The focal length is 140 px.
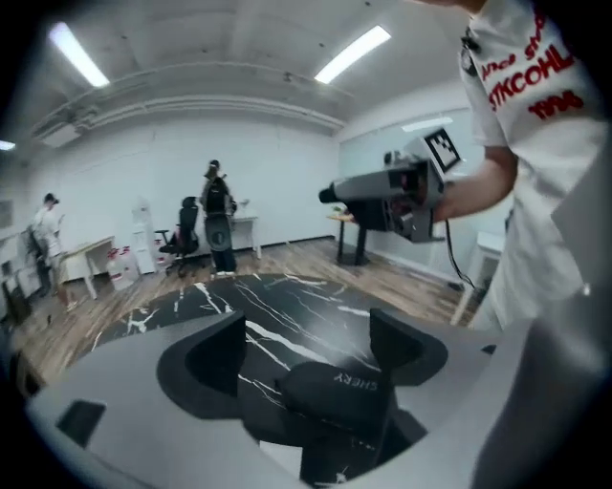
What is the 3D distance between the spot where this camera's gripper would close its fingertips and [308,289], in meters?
0.301

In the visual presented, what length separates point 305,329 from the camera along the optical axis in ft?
0.857

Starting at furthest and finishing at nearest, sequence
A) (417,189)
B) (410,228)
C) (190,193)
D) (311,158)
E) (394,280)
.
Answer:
(311,158) > (190,193) > (394,280) > (410,228) > (417,189)

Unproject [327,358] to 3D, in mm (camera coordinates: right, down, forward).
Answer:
(32, 191, 198)

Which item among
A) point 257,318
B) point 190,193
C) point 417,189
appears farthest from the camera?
point 190,193

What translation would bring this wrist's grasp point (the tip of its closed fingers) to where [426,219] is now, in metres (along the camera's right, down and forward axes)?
(0.143, -0.084, 0.041)

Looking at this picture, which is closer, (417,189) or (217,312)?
(417,189)

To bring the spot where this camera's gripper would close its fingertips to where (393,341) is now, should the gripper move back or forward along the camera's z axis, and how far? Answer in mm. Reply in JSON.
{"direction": "back", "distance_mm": 53}

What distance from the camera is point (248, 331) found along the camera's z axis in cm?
25.1

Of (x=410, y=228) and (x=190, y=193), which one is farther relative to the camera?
(x=190, y=193)

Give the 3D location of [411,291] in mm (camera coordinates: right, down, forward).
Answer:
(1156, 548, 1363)

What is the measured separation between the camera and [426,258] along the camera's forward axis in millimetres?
1690

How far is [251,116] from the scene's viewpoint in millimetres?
2172

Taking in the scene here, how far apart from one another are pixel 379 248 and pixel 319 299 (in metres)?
2.355

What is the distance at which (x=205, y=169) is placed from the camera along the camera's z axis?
2.066 metres

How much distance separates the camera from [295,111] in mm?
2068

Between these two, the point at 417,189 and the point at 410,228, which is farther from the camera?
the point at 410,228

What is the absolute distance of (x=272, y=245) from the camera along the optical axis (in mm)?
3006

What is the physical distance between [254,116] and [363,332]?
3.512 metres

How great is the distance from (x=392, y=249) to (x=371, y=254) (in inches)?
16.01

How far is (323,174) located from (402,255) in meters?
2.438

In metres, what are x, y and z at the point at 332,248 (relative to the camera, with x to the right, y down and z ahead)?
(0.481, 0.117, 2.850)

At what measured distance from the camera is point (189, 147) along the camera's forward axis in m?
1.822

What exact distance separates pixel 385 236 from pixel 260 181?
2.508 m

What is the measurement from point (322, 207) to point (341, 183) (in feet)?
10.975

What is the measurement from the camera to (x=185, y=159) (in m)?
1.852

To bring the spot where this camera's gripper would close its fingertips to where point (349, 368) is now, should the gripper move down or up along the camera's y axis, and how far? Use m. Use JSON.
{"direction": "down", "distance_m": 0.143}
